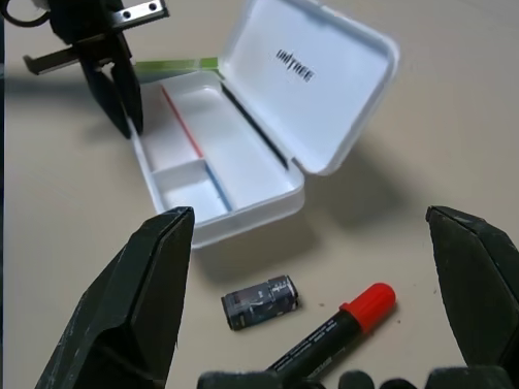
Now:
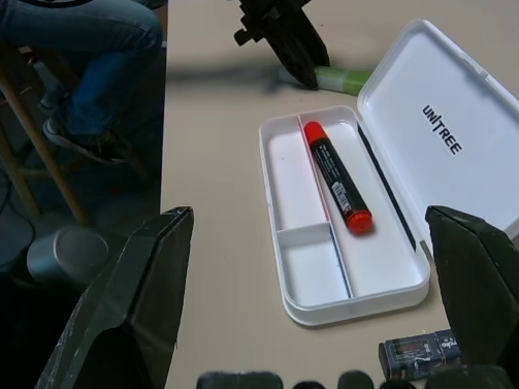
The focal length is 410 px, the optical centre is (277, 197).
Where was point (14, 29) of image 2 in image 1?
out of view
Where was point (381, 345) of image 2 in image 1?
[222, 298]
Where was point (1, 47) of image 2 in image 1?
out of view
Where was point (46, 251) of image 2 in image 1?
out of view
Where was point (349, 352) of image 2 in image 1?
[197, 311]
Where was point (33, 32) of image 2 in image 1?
out of view
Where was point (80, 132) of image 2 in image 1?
out of view
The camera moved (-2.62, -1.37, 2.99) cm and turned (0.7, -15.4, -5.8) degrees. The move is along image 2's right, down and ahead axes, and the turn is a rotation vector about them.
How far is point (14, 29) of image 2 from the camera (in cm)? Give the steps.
Same point in image 1: out of view, so can't triangulate
Depth ~ 94.8 cm
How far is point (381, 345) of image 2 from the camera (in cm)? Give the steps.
Same point in image 1: (222, 298)
Lens distortion: small
Without the rotation = (222, 298) rotated by (-0.7, 15.4, 5.8) degrees = (322, 303)
Disparity in x = 322 - 381 = -59 px
Pixels from centre = 322 - 277 = 45 px
Depth = (focal length * move right - pixels from centre * move ahead) / disparity = (410 * (-2.62) - 45 * 2.99) / (-59) = (-1074.2 - 134.55) / (-59) = -1208.75 / (-59) = 20.5 cm
